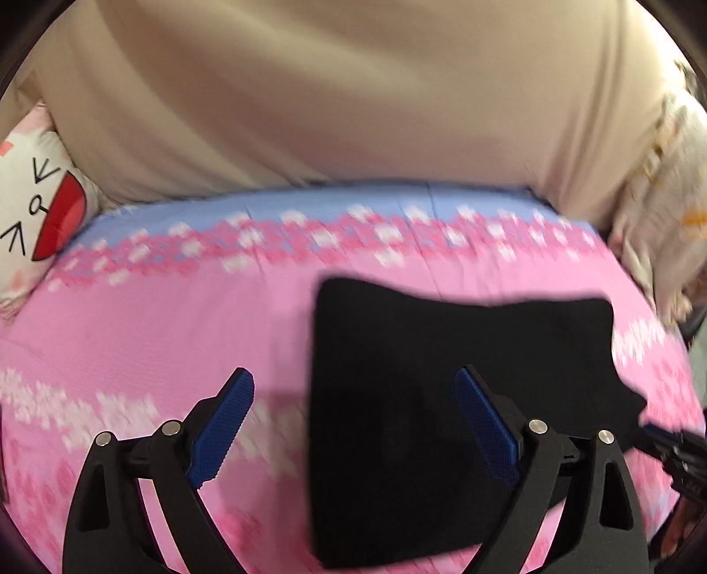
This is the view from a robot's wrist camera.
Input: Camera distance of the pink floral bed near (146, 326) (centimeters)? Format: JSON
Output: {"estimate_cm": 23.7}
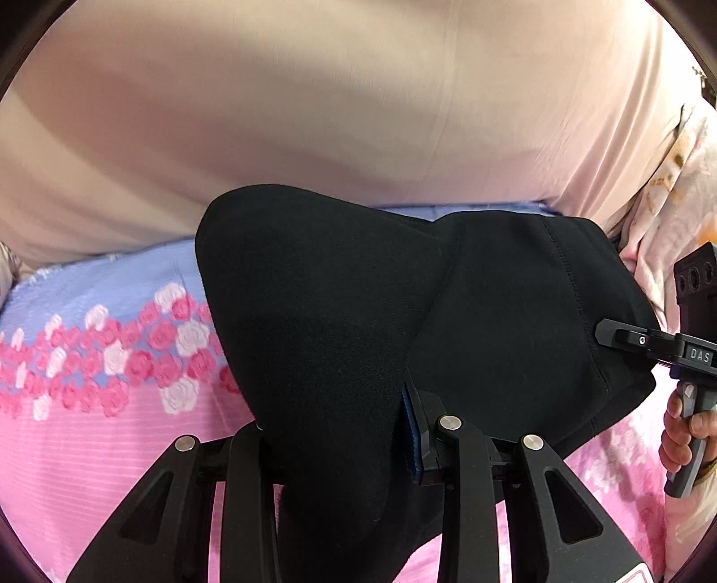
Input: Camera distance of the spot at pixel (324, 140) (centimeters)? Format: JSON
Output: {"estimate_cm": 19.9}
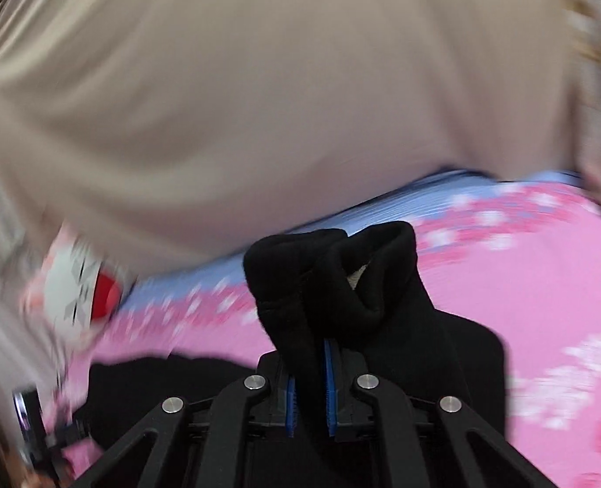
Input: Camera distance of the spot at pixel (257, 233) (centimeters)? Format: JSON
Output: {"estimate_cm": 47.0}
